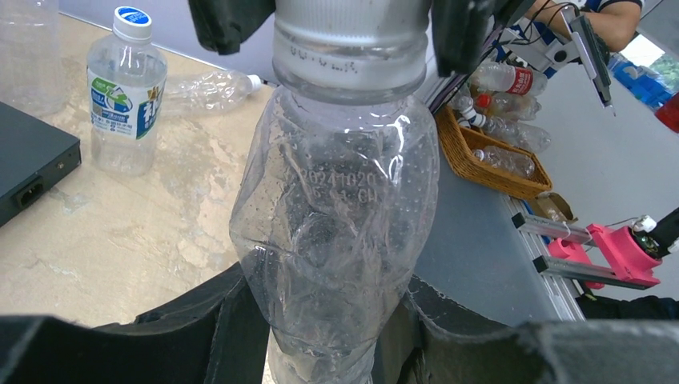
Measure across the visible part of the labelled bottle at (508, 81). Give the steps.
True size ≈ 6.3 cm
Opposite edges: (507, 92), (511, 66)
Apparent size = sqrt((511 - 507)^2 + (92 - 66)^2) = 26 px
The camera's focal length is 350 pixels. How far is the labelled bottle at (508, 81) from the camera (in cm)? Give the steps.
Depth = focal length * true size / apparent size = 350 * 6.3 / 26 = 84.8 cm
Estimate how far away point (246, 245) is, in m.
0.089
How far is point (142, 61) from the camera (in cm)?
33.8
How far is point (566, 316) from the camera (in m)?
0.676
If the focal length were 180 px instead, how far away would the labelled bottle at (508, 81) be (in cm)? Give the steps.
Depth = focal length * true size / apparent size = 180 * 6.3 / 26 = 43.6 cm
